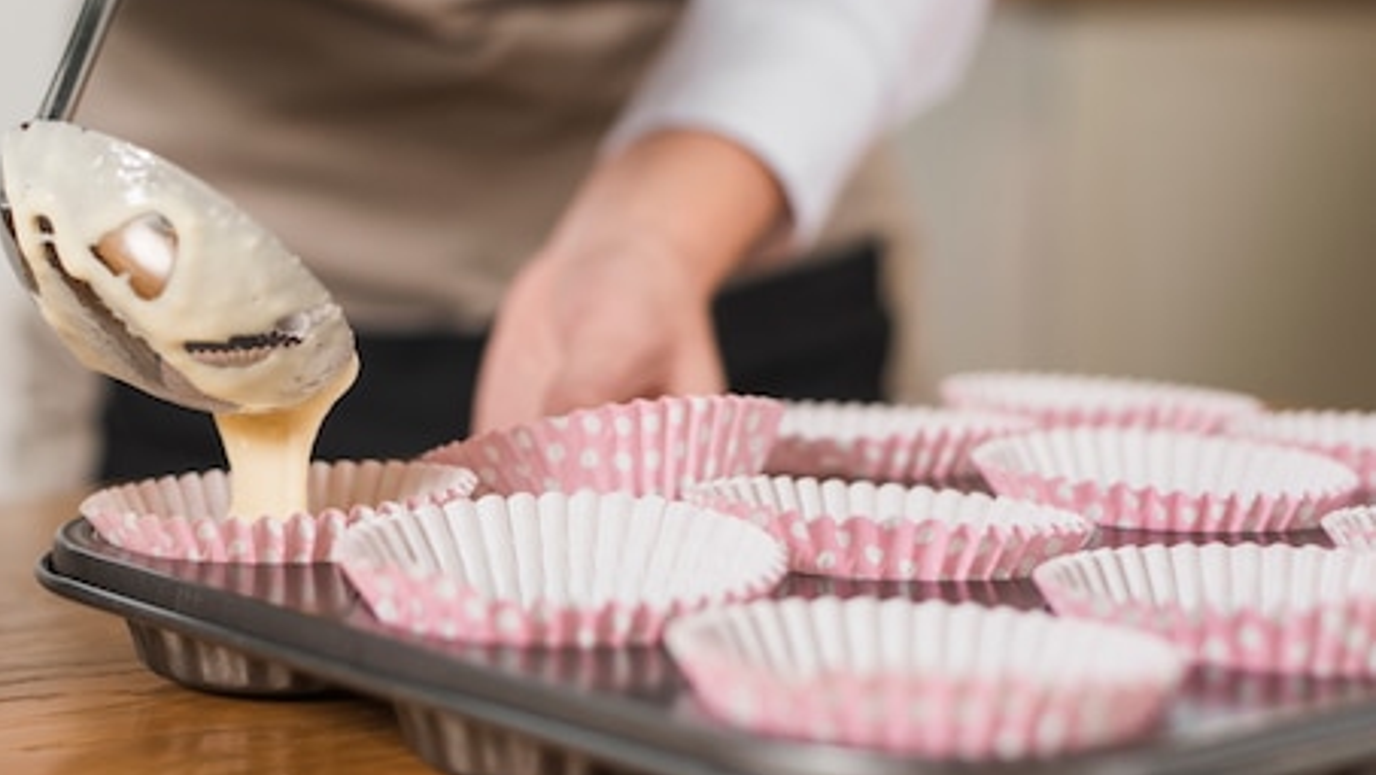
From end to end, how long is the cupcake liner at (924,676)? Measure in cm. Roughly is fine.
7
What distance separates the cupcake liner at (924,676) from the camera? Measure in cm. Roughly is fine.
52
